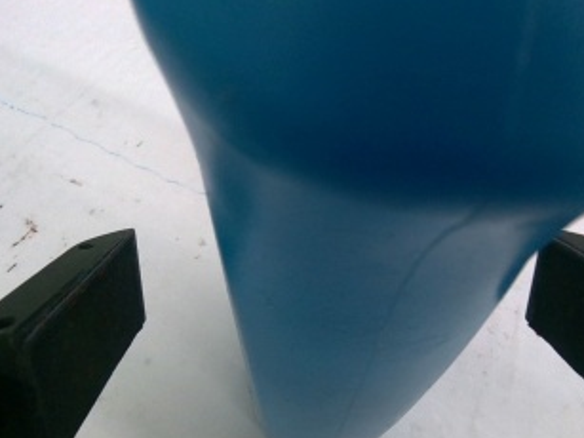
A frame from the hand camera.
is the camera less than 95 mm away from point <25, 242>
no
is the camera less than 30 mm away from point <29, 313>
no
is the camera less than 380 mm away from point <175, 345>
yes
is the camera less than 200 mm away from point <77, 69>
no
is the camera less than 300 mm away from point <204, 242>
yes
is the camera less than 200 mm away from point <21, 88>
no
